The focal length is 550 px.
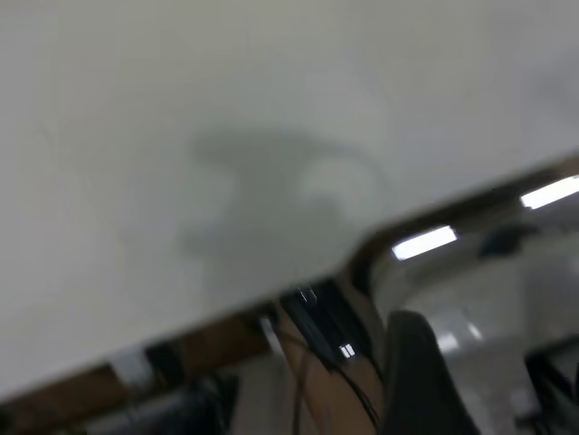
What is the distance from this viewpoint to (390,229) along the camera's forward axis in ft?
1.579

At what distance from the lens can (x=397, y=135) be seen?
468 millimetres

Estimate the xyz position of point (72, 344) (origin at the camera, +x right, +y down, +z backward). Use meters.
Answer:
(-0.198, 0.107, -0.497)

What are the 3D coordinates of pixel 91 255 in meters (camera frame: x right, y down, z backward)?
(-0.177, 0.027, -0.484)

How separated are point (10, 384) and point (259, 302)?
23.7 cm

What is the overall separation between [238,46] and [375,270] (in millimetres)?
223

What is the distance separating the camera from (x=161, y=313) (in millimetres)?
493

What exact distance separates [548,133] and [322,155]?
19.0 centimetres

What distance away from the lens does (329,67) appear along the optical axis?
460mm

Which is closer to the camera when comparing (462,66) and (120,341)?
(462,66)

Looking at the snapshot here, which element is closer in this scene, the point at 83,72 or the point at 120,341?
the point at 83,72

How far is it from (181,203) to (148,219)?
0.104ft

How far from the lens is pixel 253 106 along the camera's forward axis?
465mm

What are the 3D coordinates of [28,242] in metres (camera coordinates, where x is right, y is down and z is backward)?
(-0.230, 0.016, -0.482)

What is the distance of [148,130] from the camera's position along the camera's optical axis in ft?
1.534

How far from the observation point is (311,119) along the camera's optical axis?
1.529 ft

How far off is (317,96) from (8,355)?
14.02 inches

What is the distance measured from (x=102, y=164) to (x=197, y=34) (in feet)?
0.441

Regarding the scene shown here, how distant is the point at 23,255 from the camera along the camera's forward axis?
48.4 cm

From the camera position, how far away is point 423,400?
0.089 metres
